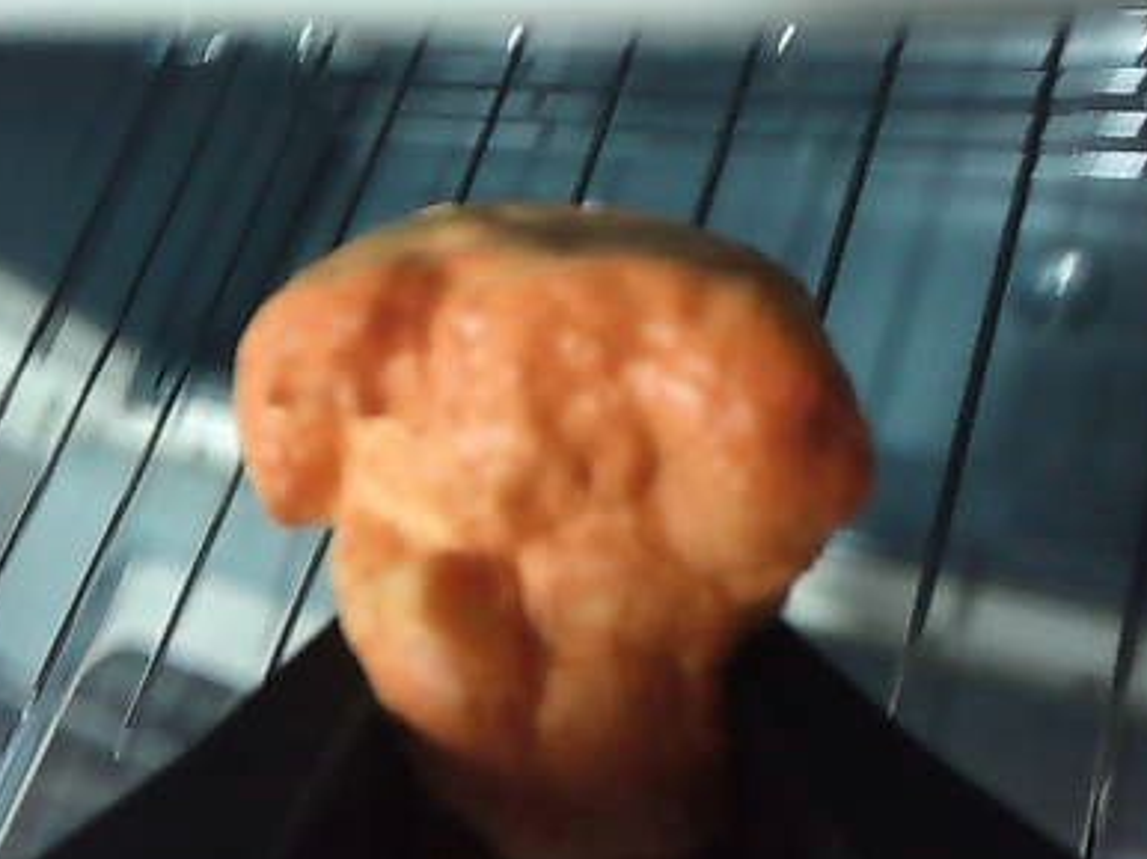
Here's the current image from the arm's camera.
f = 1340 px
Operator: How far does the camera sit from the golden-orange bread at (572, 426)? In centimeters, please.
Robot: 8.8
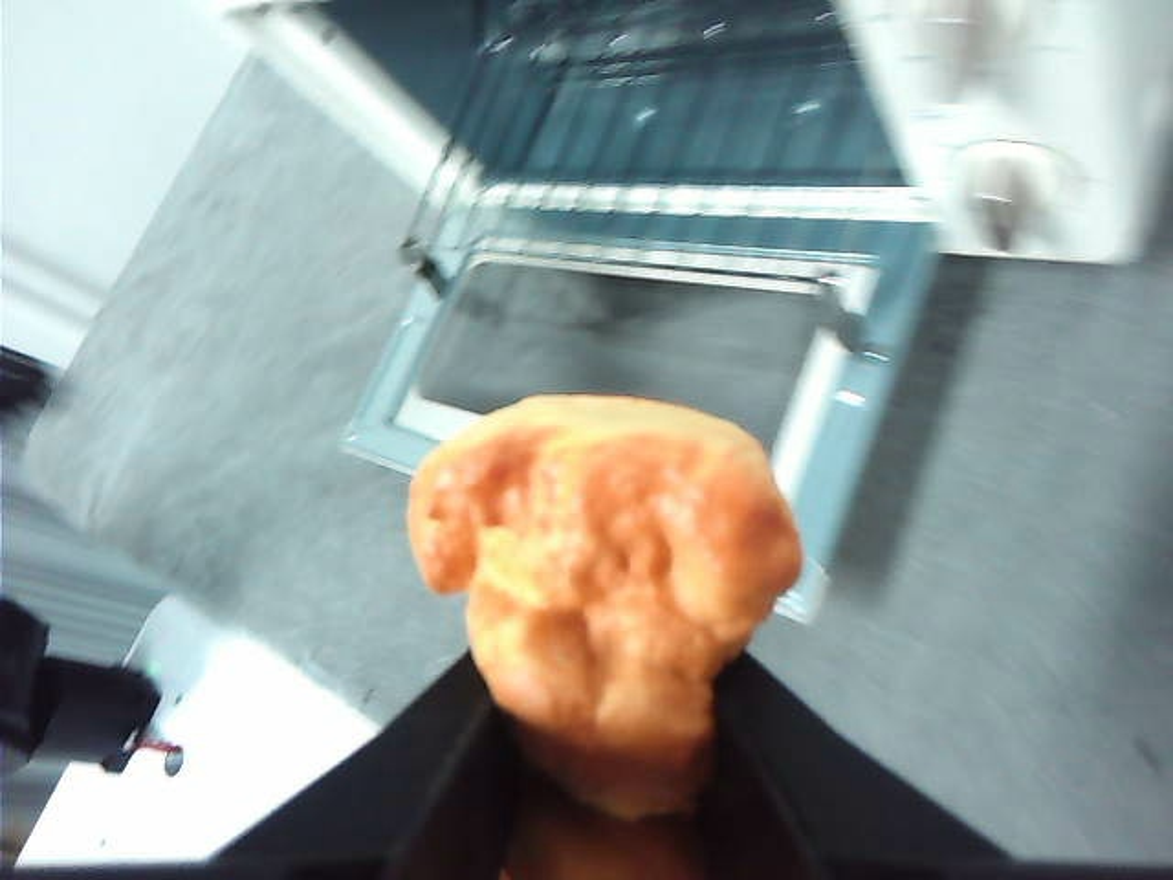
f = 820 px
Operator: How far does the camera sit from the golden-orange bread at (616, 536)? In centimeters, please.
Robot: 8.7
